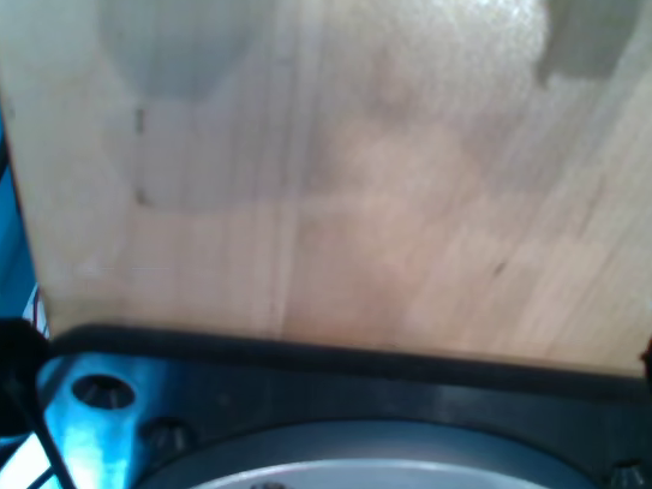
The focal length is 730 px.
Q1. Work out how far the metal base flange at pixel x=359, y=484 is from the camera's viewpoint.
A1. Roughly 14.2 cm

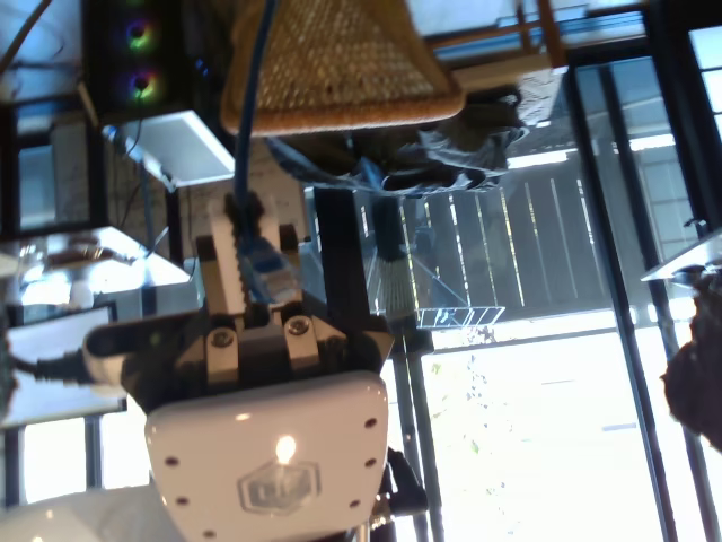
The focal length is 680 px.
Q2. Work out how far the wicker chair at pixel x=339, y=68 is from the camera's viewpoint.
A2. Roughly 142.9 cm

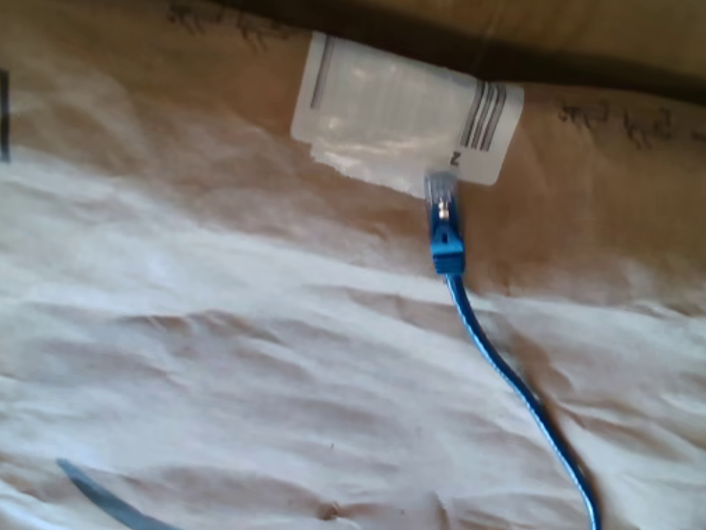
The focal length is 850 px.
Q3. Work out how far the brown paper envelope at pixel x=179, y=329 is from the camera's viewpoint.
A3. Roughly 39.8 cm

